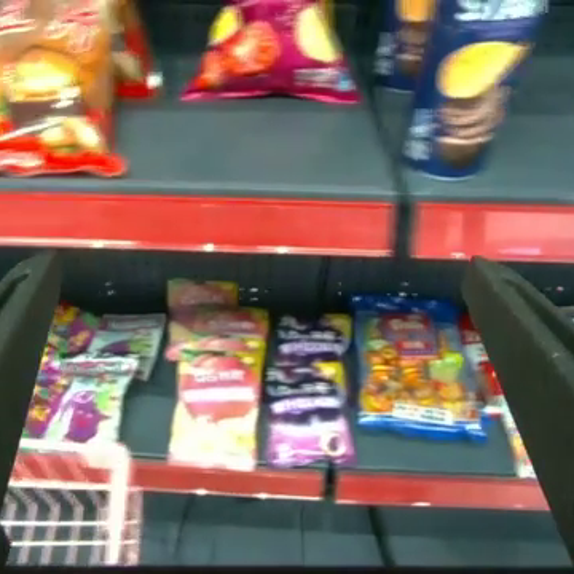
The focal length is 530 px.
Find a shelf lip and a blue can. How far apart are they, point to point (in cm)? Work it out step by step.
Shelf lip: pixel (507, 231), depth ~ 37.4 cm
Blue can: pixel (483, 31), depth ~ 32.2 cm
Offset in the image plane ~ 12.6 cm
Depth offset = 37.4 - 32.2 = 5.2 cm
Straight-line distance = sqrt(offset in the image plane**2 + depth offset**2) = sqrt(12.6**2 + 5.2**2) = 13.6 cm
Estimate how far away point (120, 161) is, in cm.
40.1
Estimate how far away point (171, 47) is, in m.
0.570
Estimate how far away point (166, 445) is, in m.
0.700
